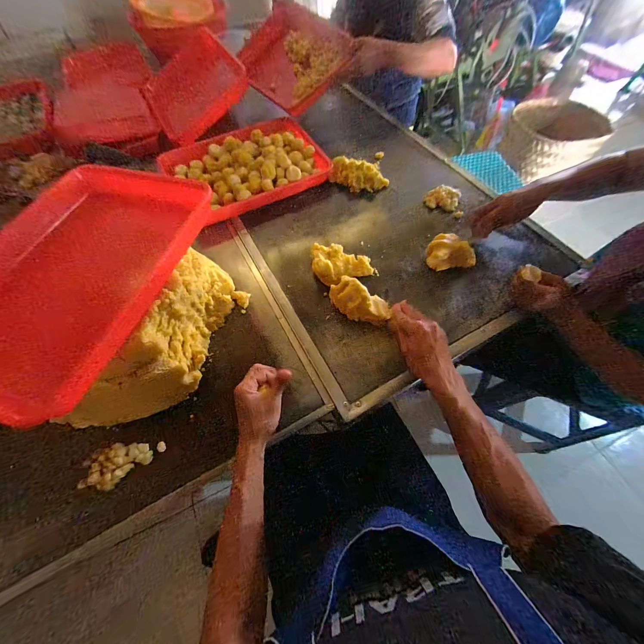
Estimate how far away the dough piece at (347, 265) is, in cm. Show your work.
Edges: (312, 269), (376, 270)
Physical size ≈ 13.6 cm
Size in pixels = √((376 - 312)² + (270 - 269)²) = 64 px
Focal length ≈ 270 px
Depth = focal length × physical size / size in pixels = 270 × 13.6 / 64 = 57.4 cm
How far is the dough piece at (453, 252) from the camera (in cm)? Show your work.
Edges: (425, 252), (474, 252)
Physical size ≈ 10.4 cm
Size in pixels = 474 - 425 = 49 px
Depth = focal length × physical size / size in pixels = 270 × 10.4 / 49 = 57.3 cm
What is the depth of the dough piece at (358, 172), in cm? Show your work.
Edges: (330, 170), (389, 183)
Physical size ≈ 15.8 cm
Size in pixels = √((389 - 330)² + (183 - 170)²) = 60 px
Depth = focal length × physical size / size in pixels = 270 × 15.8 / 60 = 71.1 cm
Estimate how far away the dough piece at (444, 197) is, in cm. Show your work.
Edges: (423, 198), (460, 198)
Physical size ≈ 9.2 cm
Size in pixels = 460 - 423 = 37 px
Depth = focal length × physical size / size in pixels = 270 × 9.2 / 37 = 67.1 cm
